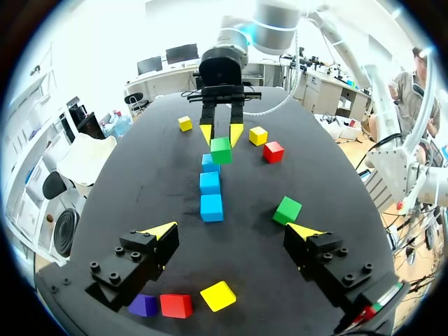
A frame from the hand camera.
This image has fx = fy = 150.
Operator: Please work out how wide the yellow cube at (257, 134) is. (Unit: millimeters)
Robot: About 42 mm, judging by the image.
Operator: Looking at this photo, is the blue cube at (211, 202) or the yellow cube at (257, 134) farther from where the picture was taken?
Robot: The yellow cube, by depth.
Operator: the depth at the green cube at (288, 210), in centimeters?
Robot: The depth is 19.5 cm.
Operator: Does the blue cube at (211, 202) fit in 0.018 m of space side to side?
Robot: No.
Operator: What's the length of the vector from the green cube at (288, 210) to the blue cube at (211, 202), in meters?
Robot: Approximately 0.113 m.
